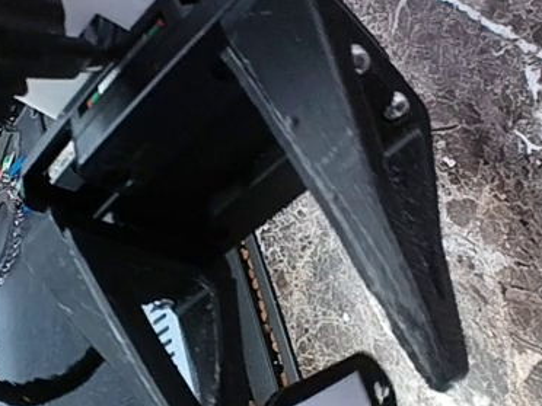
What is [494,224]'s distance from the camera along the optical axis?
0.783 ft

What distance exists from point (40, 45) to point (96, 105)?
33mm

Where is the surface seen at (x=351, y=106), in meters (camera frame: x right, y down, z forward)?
(0.015, -0.017, 0.088)

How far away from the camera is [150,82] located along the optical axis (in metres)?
0.105

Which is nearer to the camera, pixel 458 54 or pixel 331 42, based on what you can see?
pixel 331 42

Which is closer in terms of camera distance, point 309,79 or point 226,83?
point 309,79

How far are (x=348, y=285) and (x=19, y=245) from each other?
489 mm

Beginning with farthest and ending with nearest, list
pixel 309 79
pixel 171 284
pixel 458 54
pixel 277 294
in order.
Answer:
pixel 277 294 > pixel 458 54 > pixel 171 284 > pixel 309 79

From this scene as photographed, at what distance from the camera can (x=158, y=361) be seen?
10.4 cm

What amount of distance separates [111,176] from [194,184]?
0.080 ft

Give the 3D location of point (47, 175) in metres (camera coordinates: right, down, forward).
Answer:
(-0.064, -0.009, 0.134)

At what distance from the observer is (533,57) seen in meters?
0.242

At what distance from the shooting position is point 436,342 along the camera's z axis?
8.4 cm

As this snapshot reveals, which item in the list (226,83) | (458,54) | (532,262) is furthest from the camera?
(458,54)

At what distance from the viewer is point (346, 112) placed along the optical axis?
0.086m

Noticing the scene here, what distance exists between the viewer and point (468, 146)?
25.8 cm

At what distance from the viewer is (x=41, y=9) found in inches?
3.07

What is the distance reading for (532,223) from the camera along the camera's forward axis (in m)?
0.226

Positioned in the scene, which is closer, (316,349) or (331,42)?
(331,42)

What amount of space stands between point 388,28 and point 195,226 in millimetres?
228

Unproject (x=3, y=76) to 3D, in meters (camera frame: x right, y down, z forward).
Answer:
(-0.050, -0.025, 0.084)

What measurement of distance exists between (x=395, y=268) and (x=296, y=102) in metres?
0.034

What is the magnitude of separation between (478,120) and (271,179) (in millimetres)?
166
